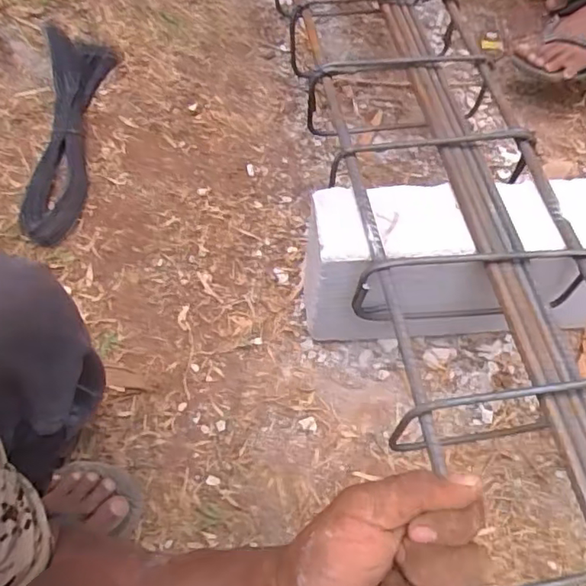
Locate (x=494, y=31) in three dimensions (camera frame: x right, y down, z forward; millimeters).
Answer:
(408, -528, 1133)

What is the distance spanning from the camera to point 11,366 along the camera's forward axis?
0.333m

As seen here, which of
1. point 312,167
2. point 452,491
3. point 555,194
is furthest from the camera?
point 312,167

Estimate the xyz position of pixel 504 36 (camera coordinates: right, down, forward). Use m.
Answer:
(0.426, -0.516, 1.126)

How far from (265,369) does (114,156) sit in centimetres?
44.3

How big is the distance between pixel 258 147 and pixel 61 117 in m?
0.332

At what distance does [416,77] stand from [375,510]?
59.0 cm

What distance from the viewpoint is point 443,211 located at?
621 mm

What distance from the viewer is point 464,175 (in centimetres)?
64.3

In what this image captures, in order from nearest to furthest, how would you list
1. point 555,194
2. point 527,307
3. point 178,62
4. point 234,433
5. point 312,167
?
1. point 527,307
2. point 555,194
3. point 234,433
4. point 312,167
5. point 178,62

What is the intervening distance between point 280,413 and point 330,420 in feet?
0.212

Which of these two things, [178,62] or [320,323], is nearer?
[320,323]

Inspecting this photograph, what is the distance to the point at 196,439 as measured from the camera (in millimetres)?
693

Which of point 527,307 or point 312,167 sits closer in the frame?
point 527,307

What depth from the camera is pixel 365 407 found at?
2.344 ft

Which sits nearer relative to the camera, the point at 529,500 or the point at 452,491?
the point at 452,491

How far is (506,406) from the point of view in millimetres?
718

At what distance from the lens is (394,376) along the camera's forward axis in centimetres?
73.6

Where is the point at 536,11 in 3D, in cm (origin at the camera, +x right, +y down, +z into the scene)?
(50.4, -58.2, 115.7)

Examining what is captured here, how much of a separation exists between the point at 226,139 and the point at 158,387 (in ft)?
1.471

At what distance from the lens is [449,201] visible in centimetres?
62.5

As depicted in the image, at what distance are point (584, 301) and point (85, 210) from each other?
0.724 metres

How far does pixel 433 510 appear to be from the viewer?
0.897 ft
